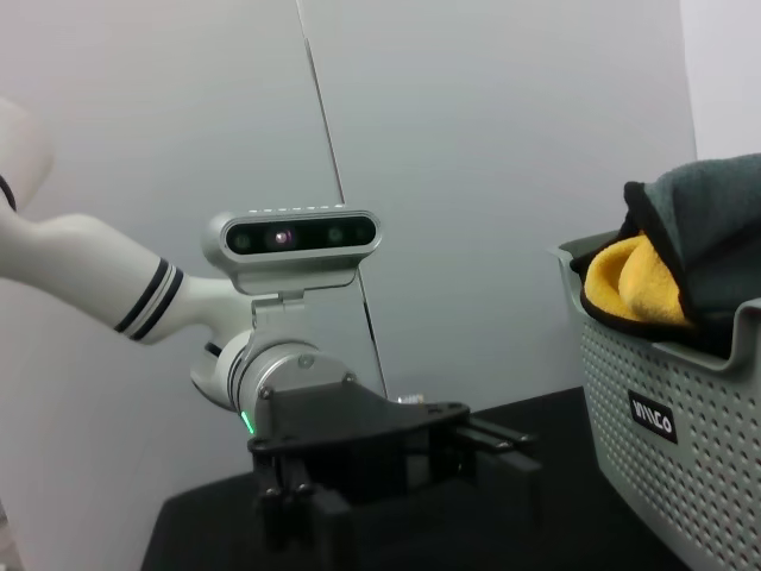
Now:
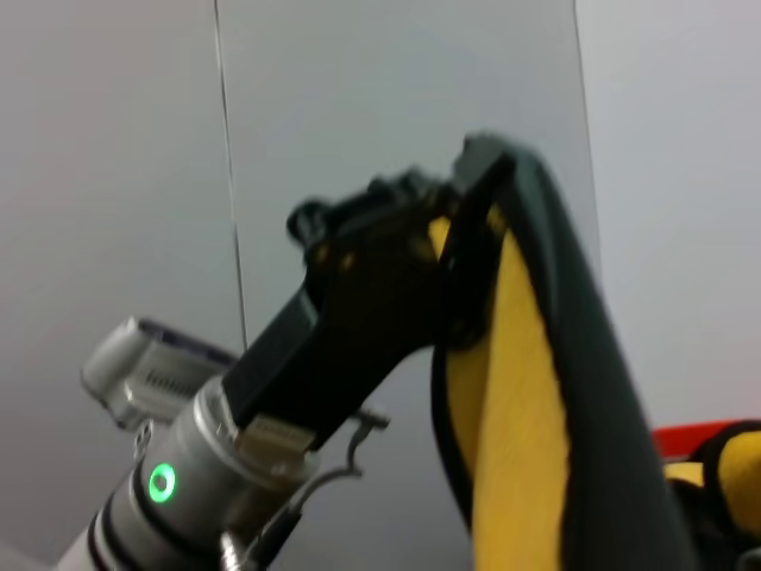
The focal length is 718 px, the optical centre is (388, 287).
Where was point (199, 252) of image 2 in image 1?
[280, 90]
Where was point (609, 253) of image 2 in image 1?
[682, 35]
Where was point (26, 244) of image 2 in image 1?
[133, 102]
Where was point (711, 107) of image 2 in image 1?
out of view
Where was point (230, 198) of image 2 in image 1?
[299, 33]
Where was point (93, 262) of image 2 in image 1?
[191, 111]
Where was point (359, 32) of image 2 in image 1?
out of view
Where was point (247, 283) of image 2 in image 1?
[327, 114]
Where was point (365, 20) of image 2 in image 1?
out of view
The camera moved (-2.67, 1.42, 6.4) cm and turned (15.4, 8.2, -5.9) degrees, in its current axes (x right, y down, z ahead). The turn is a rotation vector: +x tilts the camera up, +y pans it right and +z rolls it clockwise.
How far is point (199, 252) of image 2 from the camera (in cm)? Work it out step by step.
Same point in image 1: (280, 90)
Lens distortion: small
Without the rotation = (280, 90) rotated by (-15.4, -8.2, 5.9) degrees = (189, 270)
Parallax in y = 270 - 252 = 18 px
Pixels from centre = 270 - 287 = -17 px
Depth = (focal length · move down - pixels from centre · move ahead) / parallax = (718 · 1.42 - (-17) · 6.4) / 18 = (1019.56 - (-108.8)) / 18 = 1128.36 / 18 = 62.7 cm
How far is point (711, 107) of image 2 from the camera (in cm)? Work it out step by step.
Same point in image 1: out of view, so can't triangulate
Estimated depth ≈ 58.6 cm
